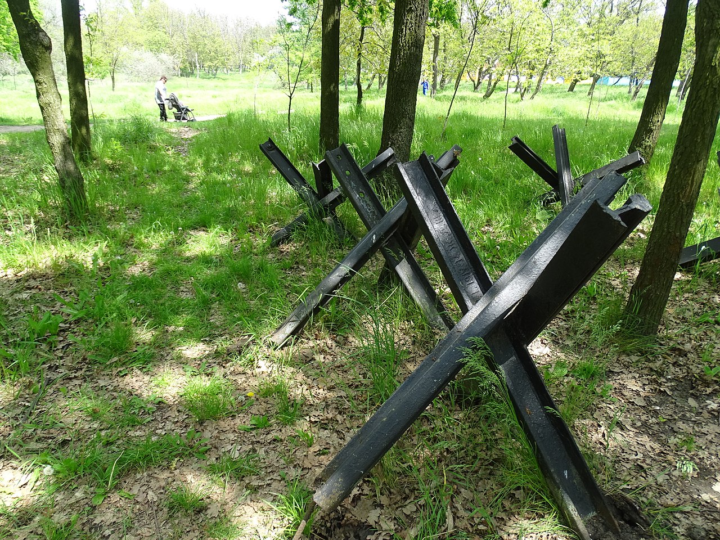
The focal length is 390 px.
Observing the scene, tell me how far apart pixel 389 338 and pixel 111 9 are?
159ft

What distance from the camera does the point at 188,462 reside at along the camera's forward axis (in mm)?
2199

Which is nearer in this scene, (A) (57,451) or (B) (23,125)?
(A) (57,451)

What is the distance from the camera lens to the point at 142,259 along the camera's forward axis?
412 centimetres

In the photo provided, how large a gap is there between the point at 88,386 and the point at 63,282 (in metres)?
1.48

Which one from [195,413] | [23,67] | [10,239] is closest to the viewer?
[195,413]

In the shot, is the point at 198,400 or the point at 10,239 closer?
the point at 198,400

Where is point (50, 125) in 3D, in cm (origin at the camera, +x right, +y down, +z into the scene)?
(-364, -171, 455)

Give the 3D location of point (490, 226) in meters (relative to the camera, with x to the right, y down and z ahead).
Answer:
(1.51, -0.50, 4.47)

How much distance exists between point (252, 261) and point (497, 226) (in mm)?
2711

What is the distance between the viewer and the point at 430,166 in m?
2.05

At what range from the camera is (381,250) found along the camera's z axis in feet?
9.91

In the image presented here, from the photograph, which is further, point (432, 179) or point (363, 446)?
point (432, 179)

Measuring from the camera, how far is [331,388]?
2703mm

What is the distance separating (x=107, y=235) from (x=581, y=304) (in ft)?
16.0

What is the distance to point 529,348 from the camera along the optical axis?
9.51ft

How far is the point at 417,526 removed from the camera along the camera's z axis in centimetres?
182

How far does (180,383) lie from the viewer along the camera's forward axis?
273 cm

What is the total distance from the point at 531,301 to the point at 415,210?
760 millimetres

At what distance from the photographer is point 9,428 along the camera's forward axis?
237 centimetres

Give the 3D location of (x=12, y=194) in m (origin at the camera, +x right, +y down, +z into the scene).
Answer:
(-4.56, -0.98, 5.06)

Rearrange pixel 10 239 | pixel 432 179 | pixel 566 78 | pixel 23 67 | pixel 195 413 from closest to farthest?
pixel 432 179 < pixel 195 413 < pixel 10 239 < pixel 566 78 < pixel 23 67

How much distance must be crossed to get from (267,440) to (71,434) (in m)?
1.19
